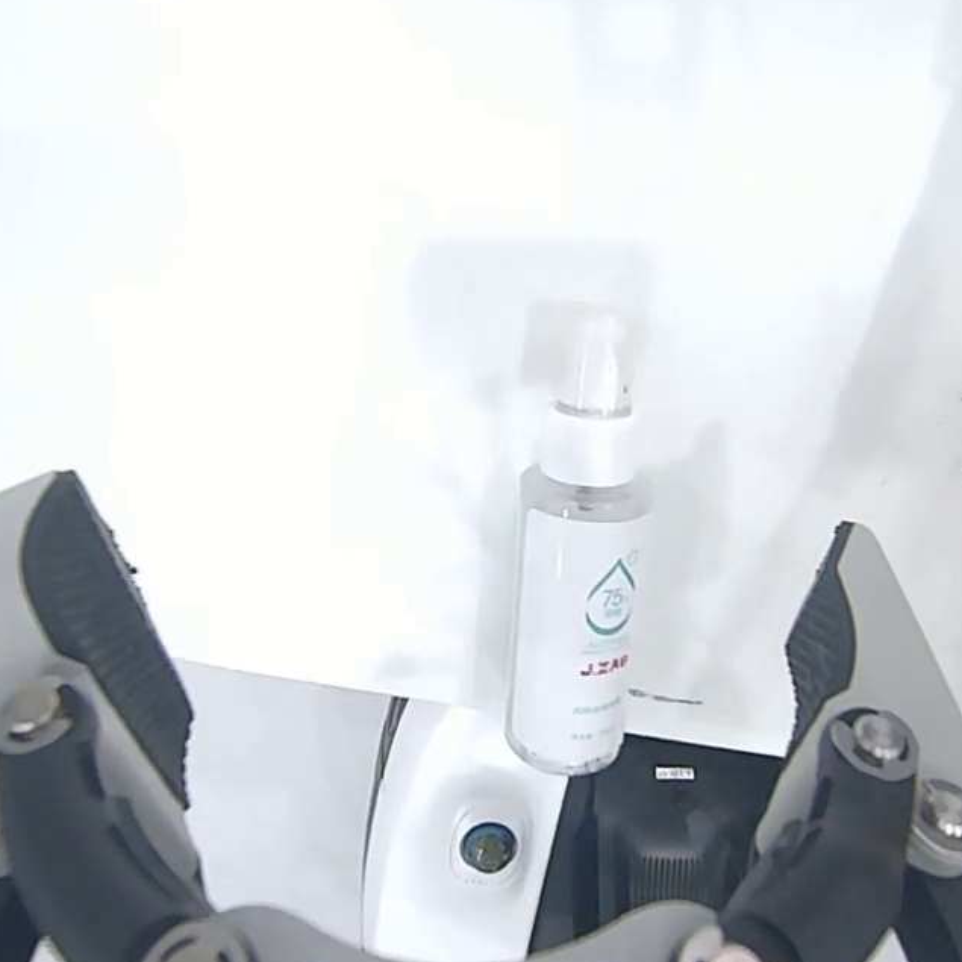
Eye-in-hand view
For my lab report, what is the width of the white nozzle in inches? Close to 0.8 inches.
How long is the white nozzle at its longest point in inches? It's 1.7 inches long.
